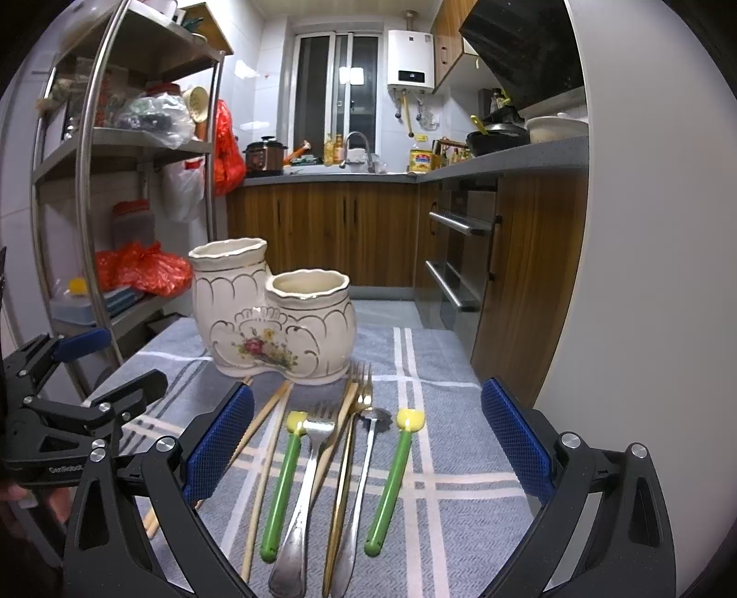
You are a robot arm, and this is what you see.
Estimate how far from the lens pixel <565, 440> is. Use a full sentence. Along the camera's viewing axis, pixel <565, 440> is 0.062 metres out.
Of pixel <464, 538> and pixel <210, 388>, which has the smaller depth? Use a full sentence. Between pixel <464, 538> and pixel <210, 388>, the one more in the foreground is pixel <464, 538>.
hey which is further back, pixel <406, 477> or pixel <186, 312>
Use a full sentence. Between pixel <406, 477> and pixel <186, 312>, the more distant from the lens is pixel <186, 312>.
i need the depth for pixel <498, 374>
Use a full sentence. In this image, the depth of pixel <498, 374> is roughly 0.558 metres.
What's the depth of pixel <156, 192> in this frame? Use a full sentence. The depth of pixel <156, 192> is 0.876 metres.
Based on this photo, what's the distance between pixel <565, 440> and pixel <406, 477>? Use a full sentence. Between pixel <565, 440> and pixel <406, 477>, the distance is 0.143 metres.
